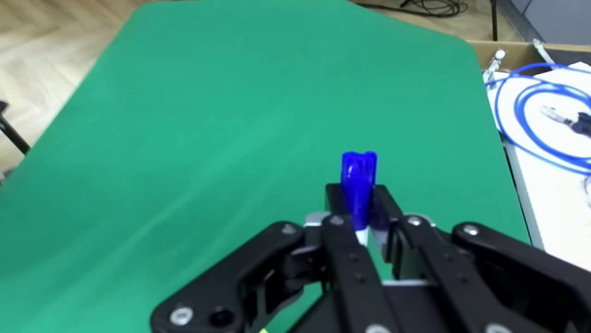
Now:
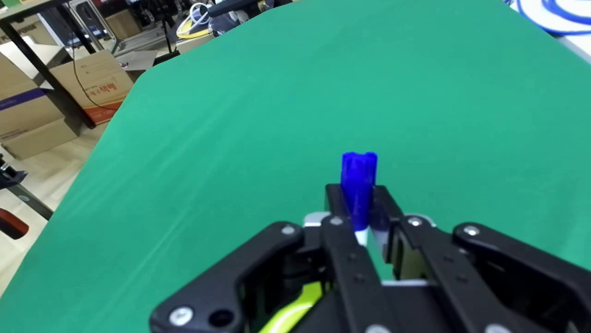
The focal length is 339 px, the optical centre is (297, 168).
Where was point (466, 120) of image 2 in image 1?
[409, 204]
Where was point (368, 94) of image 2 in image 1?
[346, 141]
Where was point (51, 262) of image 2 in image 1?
[25, 207]
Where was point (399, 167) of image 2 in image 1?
hidden
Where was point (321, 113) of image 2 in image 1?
[302, 144]
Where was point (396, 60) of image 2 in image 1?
[381, 115]
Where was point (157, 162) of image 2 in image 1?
[142, 134]
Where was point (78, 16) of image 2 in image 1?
out of view
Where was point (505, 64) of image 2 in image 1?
[459, 161]
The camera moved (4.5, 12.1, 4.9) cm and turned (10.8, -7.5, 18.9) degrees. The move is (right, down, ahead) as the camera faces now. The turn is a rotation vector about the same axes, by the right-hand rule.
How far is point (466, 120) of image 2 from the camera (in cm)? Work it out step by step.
Match in image 1: (409, 204)
Lens distortion: small
Without the rotation = (409, 204) rotated by (-10.8, 7.5, -18.9) degrees = (481, 224)
Parallax in y = 224 - 120 = 104 px
Pixels from centre = 224 - 168 = 56 px
Depth = (focal length * move down - pixels from centre * move ahead) / parallax = (339 * 12.1 - 56 * 4.9) / 104 = (4101.9 - 274.4) / 104 = 3827.5 / 104 = 36.8 cm
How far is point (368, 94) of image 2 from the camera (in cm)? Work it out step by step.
Match in image 1: (346, 141)
Lens distortion: small
Without the rotation = (346, 141) rotated by (-10.8, 7.5, -18.9) degrees = (390, 182)
Parallax in y = 182 - 94 = 88 px
Pixels from centre = 182 - 168 = 14 px
Depth = (focal length * move down - pixels from centre * move ahead) / parallax = (339 * 12.1 - 14 * 4.9) / 88 = (4101.9 - 68.6) / 88 = 4033.3 / 88 = 45.8 cm
